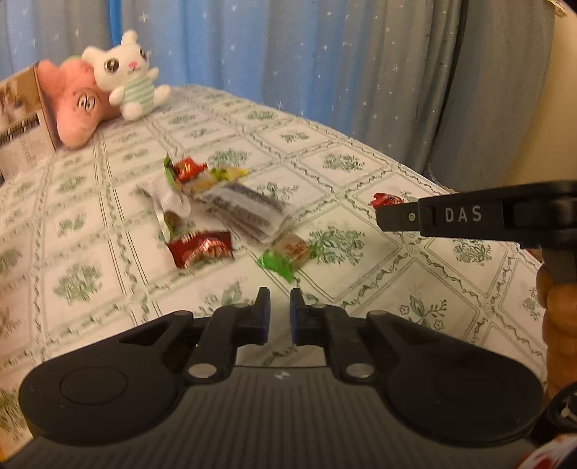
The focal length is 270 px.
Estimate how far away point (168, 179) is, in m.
0.237
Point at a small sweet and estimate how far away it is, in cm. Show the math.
Location: (195, 246)
Edge pixels: (197, 231), (203, 259)
Size in the image = √((203 - 197)² + (259 - 231)²) = 29 px
Real size ≈ 2.2 cm
Depth = focal length × real size / size in the image = 270 × 2.2 / 29 = 20.5 cm
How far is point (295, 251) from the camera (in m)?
0.195
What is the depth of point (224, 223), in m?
0.230
